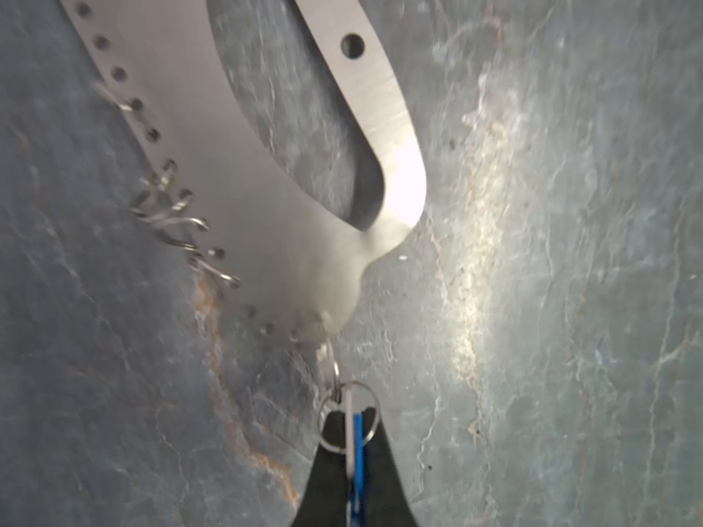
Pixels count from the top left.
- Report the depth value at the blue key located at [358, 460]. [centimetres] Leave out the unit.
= 7.2
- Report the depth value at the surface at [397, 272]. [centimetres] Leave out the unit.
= 12.2
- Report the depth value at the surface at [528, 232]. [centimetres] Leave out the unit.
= 12.3
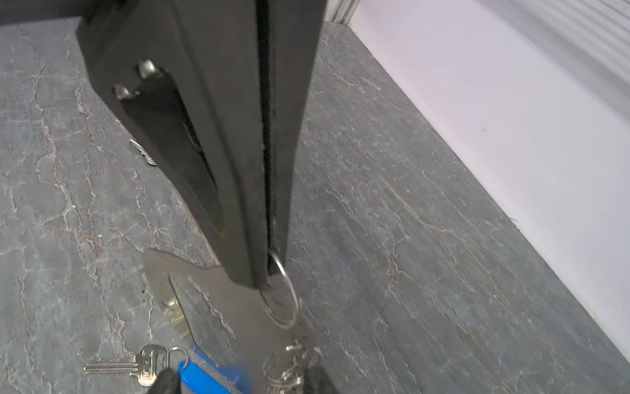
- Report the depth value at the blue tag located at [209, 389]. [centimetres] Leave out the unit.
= 24.7
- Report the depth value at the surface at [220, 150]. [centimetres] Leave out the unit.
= 8.5
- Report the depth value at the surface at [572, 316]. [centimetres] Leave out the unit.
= 50.5
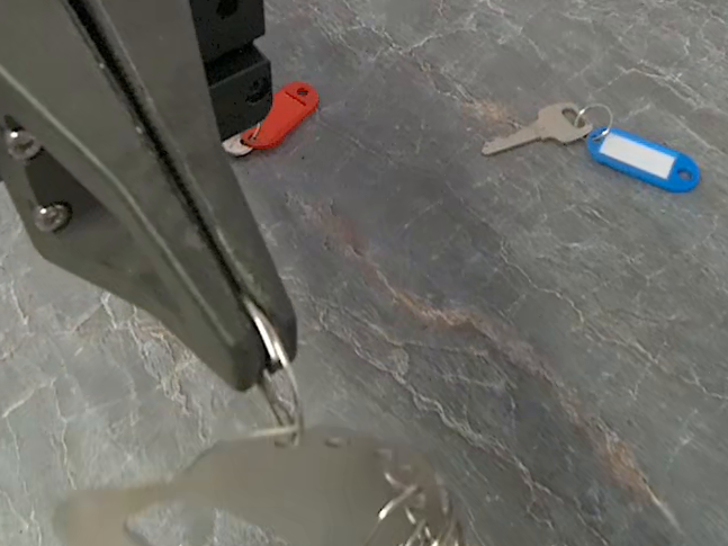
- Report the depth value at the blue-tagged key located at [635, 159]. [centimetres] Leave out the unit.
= 34.8
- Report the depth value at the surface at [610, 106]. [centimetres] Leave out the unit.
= 37.3
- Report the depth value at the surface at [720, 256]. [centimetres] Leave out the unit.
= 32.3
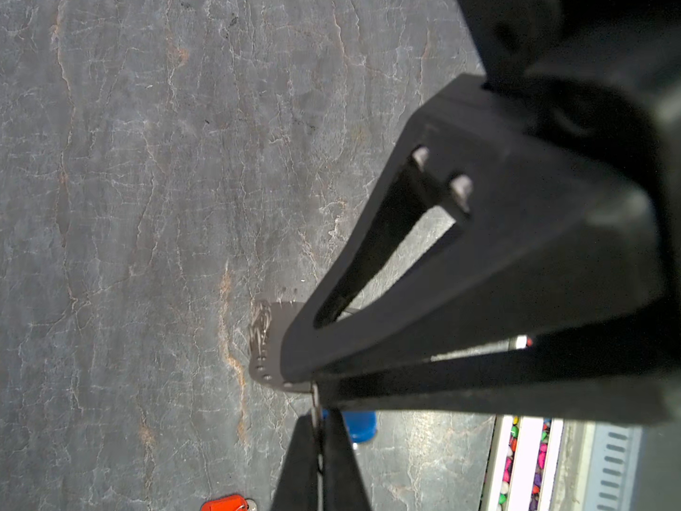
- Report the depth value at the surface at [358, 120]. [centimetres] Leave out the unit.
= 34.1
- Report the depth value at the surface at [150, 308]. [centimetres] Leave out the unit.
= 32.0
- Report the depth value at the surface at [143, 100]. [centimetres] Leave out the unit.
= 33.0
